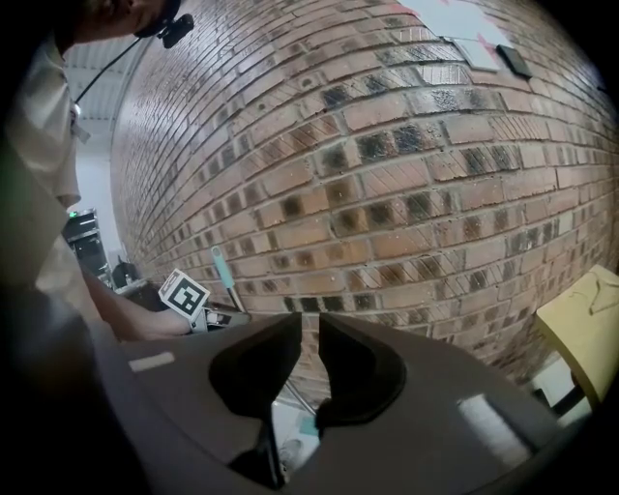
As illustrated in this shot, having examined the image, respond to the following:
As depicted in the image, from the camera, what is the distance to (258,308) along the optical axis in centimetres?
43.0

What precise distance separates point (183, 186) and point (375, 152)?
0.601m

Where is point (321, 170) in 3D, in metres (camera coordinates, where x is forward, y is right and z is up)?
(0.255, 0.022, 0.134)

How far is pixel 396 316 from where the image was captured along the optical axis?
0.285 meters

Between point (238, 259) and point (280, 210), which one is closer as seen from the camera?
point (280, 210)

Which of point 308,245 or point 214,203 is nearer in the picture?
point 308,245

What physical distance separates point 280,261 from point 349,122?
0.324 metres

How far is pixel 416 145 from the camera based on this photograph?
0.188m

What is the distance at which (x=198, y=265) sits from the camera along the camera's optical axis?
49.3 centimetres

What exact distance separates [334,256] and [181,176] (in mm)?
591

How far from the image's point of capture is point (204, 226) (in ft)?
1.357

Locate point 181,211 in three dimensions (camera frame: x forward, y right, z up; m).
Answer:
(0.448, -0.493, 0.121)

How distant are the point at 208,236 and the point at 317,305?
0.398 metres

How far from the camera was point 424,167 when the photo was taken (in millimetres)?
195

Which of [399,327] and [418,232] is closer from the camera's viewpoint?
[418,232]

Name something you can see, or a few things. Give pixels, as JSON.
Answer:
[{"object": "pole", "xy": [301, 399]}]

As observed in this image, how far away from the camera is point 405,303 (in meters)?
0.269

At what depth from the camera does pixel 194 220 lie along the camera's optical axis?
1.399 ft
